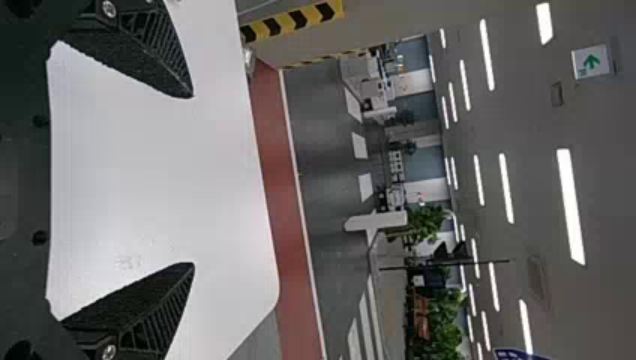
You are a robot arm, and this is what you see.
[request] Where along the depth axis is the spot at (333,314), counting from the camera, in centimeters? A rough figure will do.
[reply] Around 382 cm.
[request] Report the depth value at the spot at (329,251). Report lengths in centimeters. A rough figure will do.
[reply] About 402 cm from the camera.
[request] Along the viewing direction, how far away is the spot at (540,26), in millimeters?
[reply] It's 3548 mm away.
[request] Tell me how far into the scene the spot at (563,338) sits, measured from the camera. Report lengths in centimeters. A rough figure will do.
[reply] That's 430 cm.
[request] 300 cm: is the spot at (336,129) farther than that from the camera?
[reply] Yes.
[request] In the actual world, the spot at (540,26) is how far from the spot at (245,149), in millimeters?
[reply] It comes to 4241 mm.
